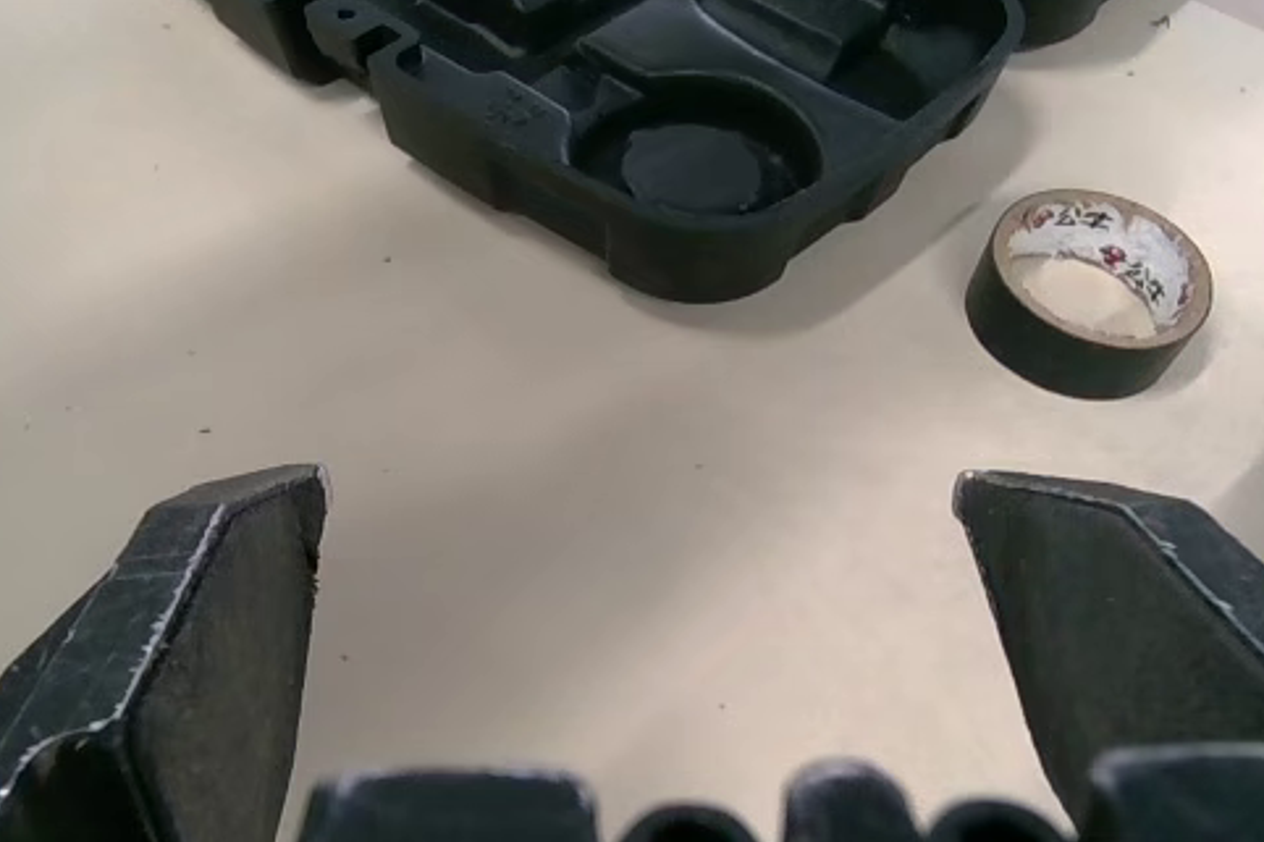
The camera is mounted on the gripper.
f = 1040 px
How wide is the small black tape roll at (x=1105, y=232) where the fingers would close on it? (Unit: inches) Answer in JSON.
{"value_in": 1.8}
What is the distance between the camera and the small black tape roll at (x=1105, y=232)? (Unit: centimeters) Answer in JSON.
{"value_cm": 24.6}
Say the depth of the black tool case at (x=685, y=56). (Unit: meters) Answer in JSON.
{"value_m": 0.262}
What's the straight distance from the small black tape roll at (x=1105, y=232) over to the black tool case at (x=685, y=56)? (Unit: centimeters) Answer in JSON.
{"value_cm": 11.0}
